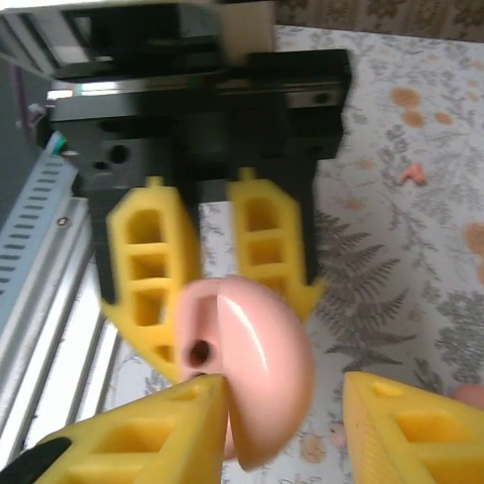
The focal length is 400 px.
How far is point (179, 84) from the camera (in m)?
0.119
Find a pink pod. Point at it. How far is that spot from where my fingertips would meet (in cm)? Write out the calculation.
Where the fingertips would meet: at (286, 391), depth: about 9.3 cm
Pink pod: at (236, 330), depth: about 9.2 cm
Ahead = object depth - fingertip depth = 9.2 - 9.3 = -0.1 cm
Right of the fingertips: about -1.2 cm
Down from the fingertips: about -1.5 cm
Straight-line distance = sqrt(ahead^2 + right^2 + down^2) = sqrt((-0.1)^2 + (-1.2)^2 + (-1.5)^2) = 1.9 cm
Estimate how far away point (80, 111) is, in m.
0.115
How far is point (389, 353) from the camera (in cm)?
31.6
